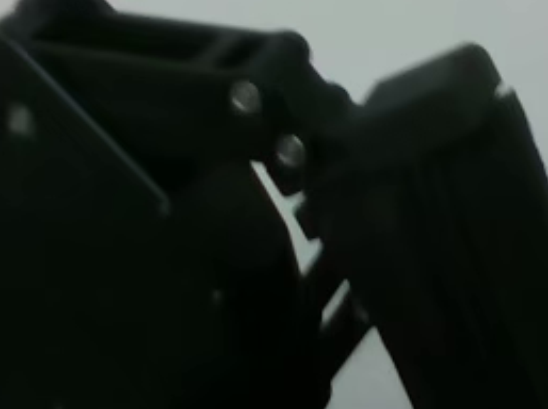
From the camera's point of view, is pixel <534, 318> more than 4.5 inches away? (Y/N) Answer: Y
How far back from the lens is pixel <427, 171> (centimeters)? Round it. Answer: about 18 centimeters
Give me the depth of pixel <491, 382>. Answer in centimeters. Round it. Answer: about 18 centimeters
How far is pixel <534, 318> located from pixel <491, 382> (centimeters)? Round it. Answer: about 1 centimeter
